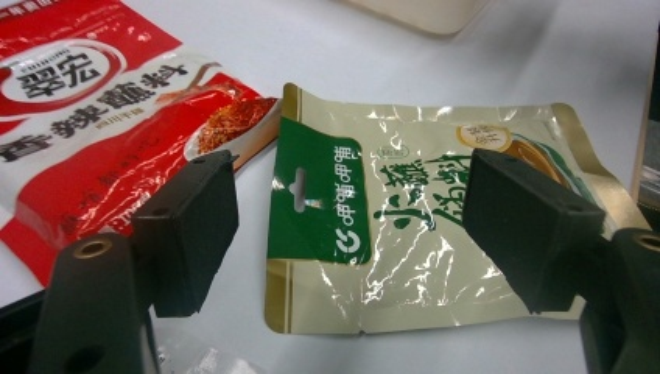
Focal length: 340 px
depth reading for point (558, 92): 24 centimetres.
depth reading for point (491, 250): 9 centimetres.
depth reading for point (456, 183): 18 centimetres.
